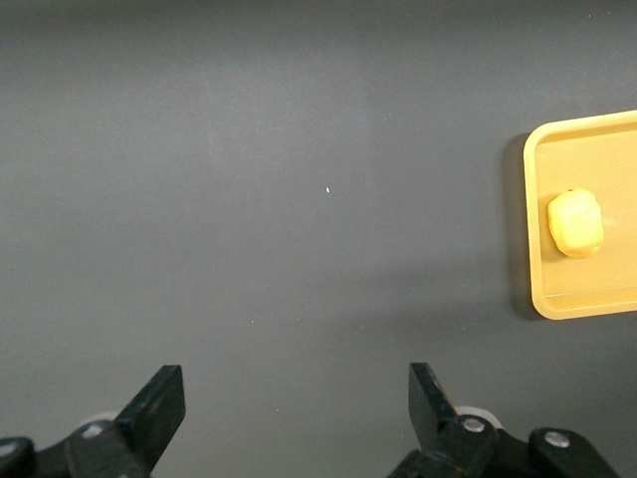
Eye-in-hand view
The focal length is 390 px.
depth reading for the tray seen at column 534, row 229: 50.6 centimeters
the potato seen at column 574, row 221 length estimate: 9.0 centimeters
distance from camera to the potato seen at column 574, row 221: 48.1 centimeters
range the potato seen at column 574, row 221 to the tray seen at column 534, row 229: 4.5 centimeters
